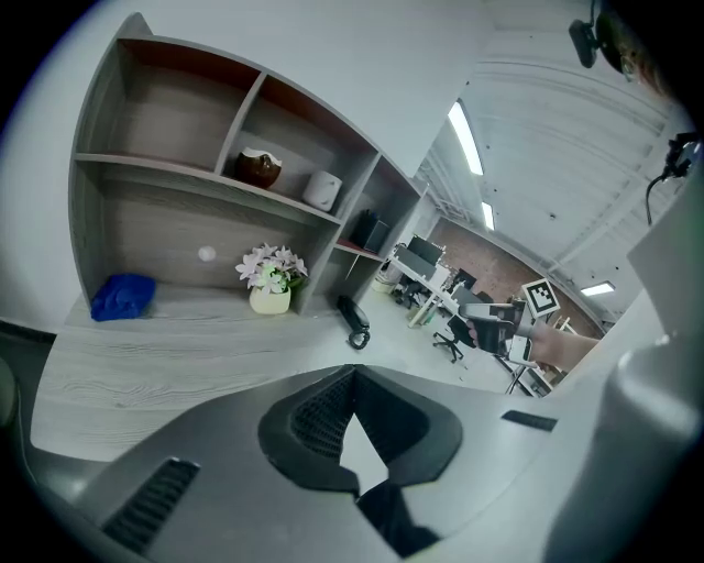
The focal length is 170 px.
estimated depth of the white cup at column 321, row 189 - 38.1 cm
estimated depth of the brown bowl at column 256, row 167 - 26.5 cm
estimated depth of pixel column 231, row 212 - 36.9 cm
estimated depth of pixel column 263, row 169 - 27.3 cm
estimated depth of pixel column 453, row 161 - 224.2 cm
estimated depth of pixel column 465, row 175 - 241.2 cm
